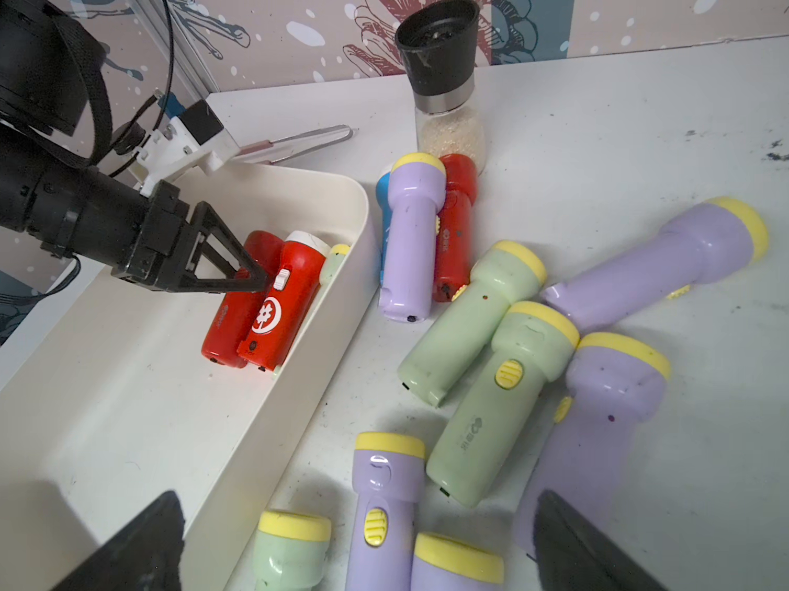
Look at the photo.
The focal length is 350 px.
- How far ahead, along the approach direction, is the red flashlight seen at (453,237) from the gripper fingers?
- 21.3cm.
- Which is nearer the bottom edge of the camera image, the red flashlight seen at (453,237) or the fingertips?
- The fingertips.
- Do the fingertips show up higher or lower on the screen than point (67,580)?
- Higher.
